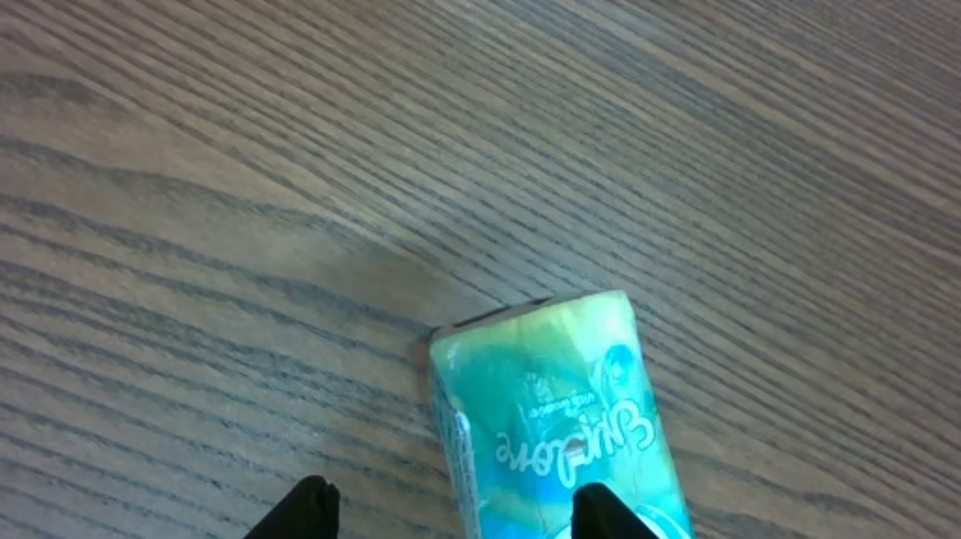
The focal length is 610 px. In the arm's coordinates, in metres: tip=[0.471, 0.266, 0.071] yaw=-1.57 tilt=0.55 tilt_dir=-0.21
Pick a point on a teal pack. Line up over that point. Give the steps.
Teal pack: at (544, 397)
Where the gripper would land: (440, 450)
Offset right in the picture: about 0.022 m
Offset up in the picture: about 0.014 m
Picture right, in the arm's axes = (cos(yaw), sin(yaw)) = (cos(-1.57), sin(-1.57)) = (0.001, -1.000)
Picture up, in the arm's axes = (-sin(yaw), cos(yaw)) = (1.000, 0.001)
Move = offset right * picture right + offset up * picture up = 0.022 * (0.001, -1.000) + 0.014 * (1.000, 0.001) = (0.014, -0.022) m
Target = tip + move = (0.471, 0.266) + (0.014, -0.022) = (0.485, 0.244) m
Distance to move = sqrt(0.014^2 + (-0.022)^2) = 0.026 m
Lined up to begin with (within 0.02 m)? 0.026 >= 0.02, so no
